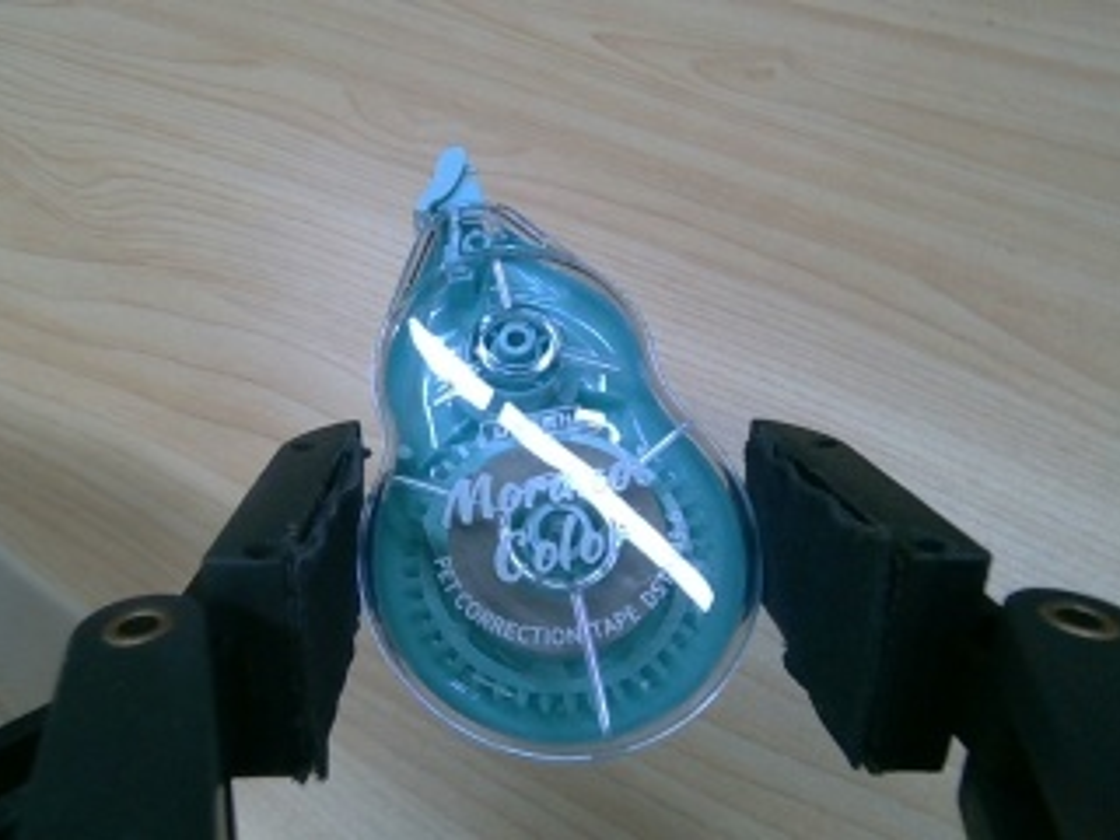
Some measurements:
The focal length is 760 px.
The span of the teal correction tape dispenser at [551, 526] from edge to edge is 3.9cm.
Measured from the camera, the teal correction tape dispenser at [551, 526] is 7.8cm away.
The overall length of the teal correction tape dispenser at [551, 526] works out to 5.8cm.
